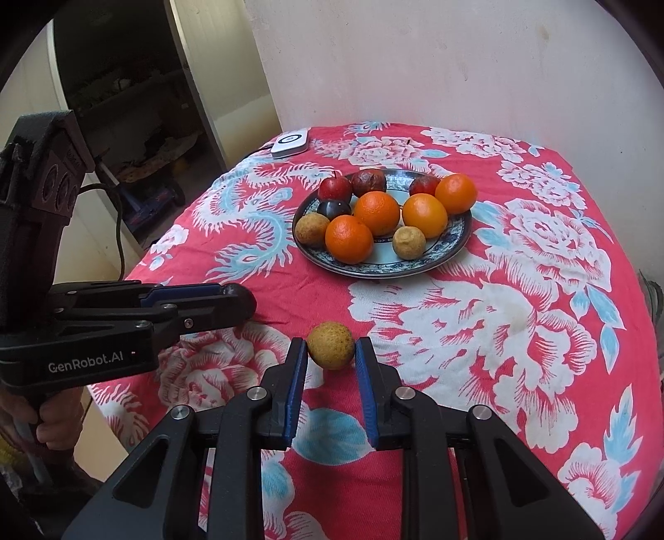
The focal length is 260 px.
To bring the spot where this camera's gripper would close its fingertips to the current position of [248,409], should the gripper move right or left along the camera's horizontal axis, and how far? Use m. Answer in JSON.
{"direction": "left", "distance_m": 0.027}

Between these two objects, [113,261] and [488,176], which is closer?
[488,176]

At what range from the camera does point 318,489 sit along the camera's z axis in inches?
3.63

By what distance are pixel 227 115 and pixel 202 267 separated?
148.8 cm

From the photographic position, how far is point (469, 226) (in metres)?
0.168

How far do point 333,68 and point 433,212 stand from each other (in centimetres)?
37.9

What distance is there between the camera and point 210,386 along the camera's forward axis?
0.456ft

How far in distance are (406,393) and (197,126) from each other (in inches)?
128.78

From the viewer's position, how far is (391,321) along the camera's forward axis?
15.0 centimetres

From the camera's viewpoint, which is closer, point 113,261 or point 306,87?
point 306,87

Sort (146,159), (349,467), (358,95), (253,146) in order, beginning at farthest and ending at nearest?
(146,159) → (253,146) → (358,95) → (349,467)

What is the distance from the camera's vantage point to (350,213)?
201mm

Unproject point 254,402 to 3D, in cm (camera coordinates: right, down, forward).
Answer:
(-2.5, 3.9, 7.3)

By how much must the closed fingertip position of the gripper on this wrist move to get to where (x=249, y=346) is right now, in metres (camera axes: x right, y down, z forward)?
(-0.055, 0.007, 0.026)

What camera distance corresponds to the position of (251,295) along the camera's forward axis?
0.154m

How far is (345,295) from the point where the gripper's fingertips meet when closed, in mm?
47

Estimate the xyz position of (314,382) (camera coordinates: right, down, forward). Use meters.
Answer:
(-0.010, 0.056, 0.133)

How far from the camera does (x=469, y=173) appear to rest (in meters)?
0.251

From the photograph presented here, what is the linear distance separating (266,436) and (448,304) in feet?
0.418

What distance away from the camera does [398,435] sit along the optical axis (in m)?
0.066

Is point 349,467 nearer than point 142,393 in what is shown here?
Yes

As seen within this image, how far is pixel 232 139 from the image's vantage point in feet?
4.331

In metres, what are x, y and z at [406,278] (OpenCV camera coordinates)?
(0.051, -0.001, 0.170)

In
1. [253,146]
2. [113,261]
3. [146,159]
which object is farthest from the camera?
[146,159]

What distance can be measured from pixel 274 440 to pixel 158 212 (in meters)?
1.930

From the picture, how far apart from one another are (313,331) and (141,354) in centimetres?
8.0

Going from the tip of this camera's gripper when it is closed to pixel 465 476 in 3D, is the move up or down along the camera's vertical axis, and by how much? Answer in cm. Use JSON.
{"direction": "down", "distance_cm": 2.3}
